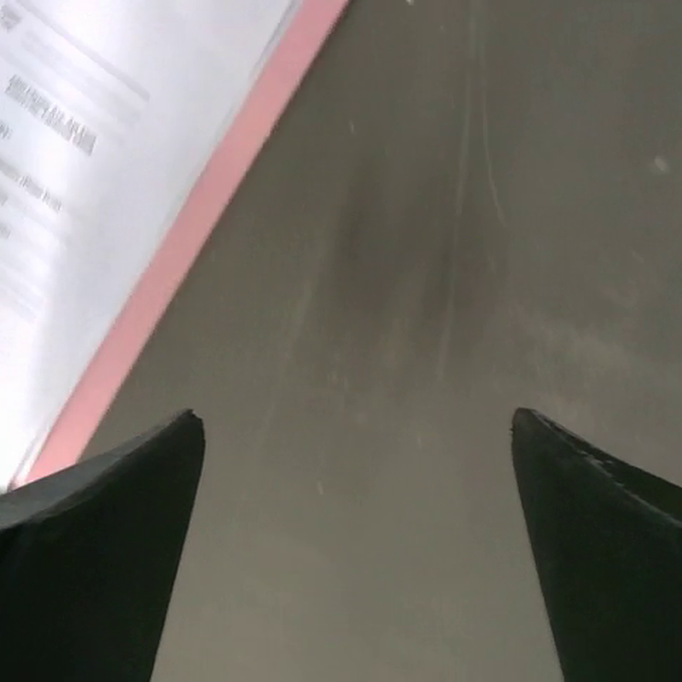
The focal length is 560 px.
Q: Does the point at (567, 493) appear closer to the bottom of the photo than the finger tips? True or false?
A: True.
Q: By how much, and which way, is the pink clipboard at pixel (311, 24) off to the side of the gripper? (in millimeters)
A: Left: 19 millimeters.
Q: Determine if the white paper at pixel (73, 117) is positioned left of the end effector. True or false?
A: True.
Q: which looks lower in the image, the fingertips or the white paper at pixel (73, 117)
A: The fingertips.
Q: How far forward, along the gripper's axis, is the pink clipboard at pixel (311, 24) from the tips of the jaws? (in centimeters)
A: 15.3 centimeters.
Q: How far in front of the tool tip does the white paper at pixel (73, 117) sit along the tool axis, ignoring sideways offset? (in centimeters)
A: 14.7 centimeters.
